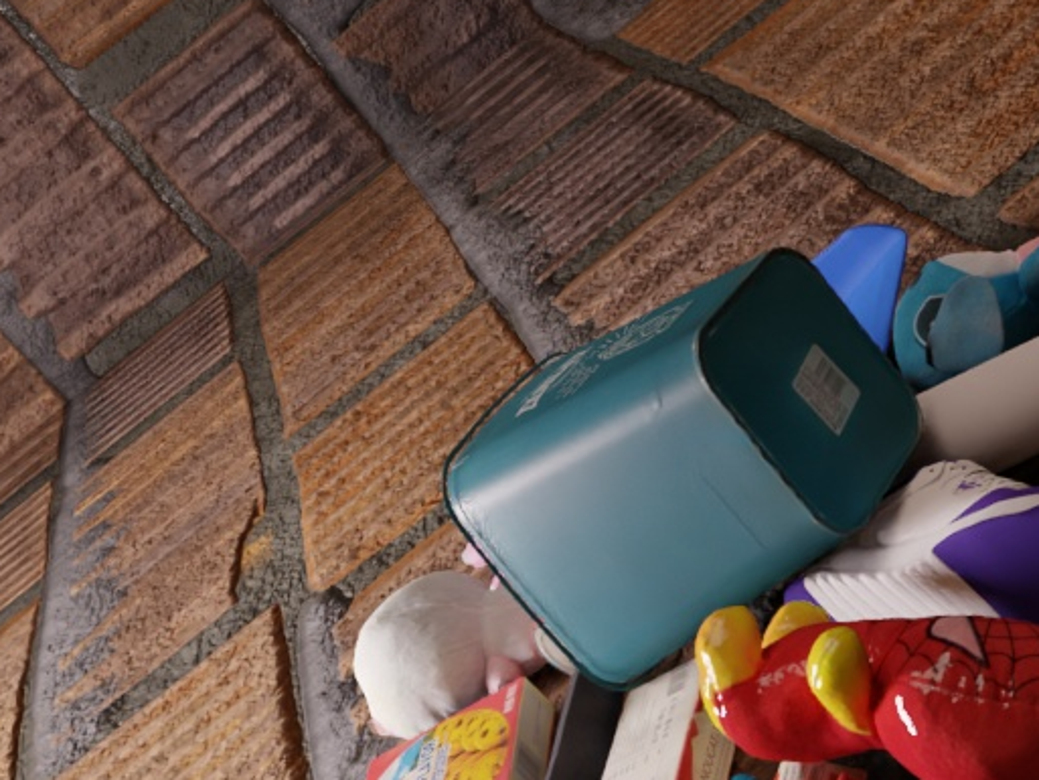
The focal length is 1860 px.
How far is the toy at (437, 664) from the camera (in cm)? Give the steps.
Endpoints: (369, 712), (534, 621)
Real size ≈ 14.0 cm
Size in the image = √((534 − 369)² + (712 − 621)²) = 188 px
Distance from the camera = focal length × real size ÷ size in the image = 1860 × 14.0 ÷ 188 = 138.5 cm
